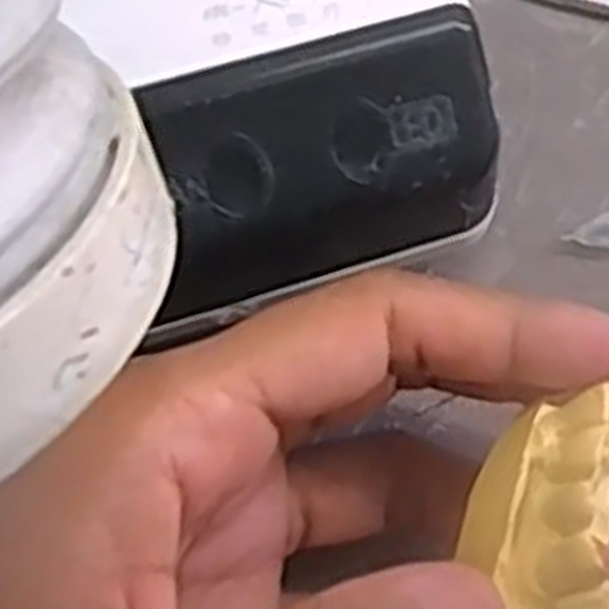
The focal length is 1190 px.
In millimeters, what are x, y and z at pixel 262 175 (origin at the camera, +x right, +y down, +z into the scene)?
(-7, -22, 207)

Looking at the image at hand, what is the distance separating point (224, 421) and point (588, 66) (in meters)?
0.144

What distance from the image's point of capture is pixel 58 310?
0.331ft

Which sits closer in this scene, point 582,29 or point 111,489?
point 111,489

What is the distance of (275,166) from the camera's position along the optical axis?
0.206 metres

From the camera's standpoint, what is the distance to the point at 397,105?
0.673 ft

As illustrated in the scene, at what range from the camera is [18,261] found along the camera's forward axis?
0.099 m

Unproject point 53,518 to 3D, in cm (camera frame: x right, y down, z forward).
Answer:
(-3.5, 2.9, 17.5)

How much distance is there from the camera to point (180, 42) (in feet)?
0.670

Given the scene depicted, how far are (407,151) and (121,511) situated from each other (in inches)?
3.06

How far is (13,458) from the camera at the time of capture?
0.103 metres

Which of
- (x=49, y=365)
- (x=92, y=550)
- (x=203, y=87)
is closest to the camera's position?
(x=49, y=365)

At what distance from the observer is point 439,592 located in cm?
17.7

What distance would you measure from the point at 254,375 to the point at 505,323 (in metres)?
0.040

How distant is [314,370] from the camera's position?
0.613ft

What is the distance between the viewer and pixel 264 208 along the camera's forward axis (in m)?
0.208

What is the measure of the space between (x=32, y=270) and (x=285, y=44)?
0.113 meters

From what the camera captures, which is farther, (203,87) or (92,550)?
(203,87)

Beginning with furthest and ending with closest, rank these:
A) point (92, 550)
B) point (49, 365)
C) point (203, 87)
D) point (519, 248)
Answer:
point (519, 248)
point (203, 87)
point (92, 550)
point (49, 365)

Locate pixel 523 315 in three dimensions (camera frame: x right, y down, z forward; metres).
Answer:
(0.035, 0.002, 0.189)

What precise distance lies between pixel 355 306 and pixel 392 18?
0.171ft

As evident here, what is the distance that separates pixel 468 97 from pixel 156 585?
0.095 m

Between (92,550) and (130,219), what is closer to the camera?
(130,219)
